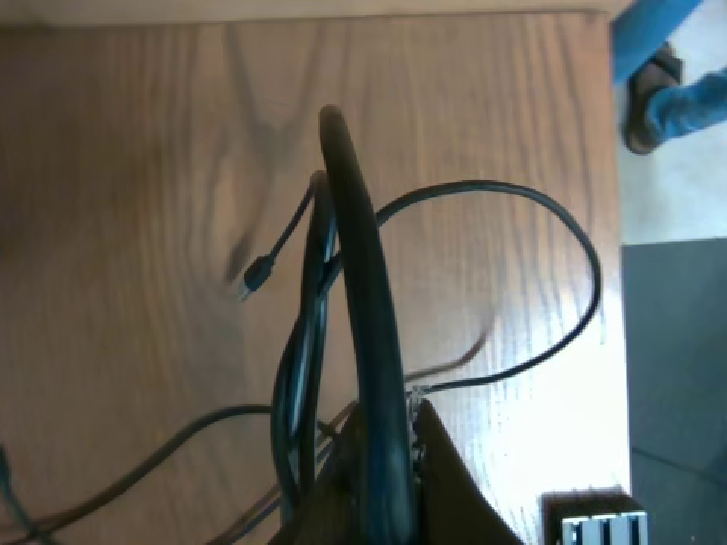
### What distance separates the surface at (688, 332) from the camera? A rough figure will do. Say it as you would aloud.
One thousand one hundred sixty-five millimetres.

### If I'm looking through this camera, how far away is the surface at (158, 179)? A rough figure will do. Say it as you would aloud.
Three hundred thirty-five millimetres.

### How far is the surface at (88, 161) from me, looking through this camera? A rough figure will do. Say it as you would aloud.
Three hundred thirty-five millimetres.

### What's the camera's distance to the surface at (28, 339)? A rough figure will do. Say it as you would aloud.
Three hundred thirty-eight millimetres.

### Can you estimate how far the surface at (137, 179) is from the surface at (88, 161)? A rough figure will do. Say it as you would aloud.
Thirty-four millimetres.

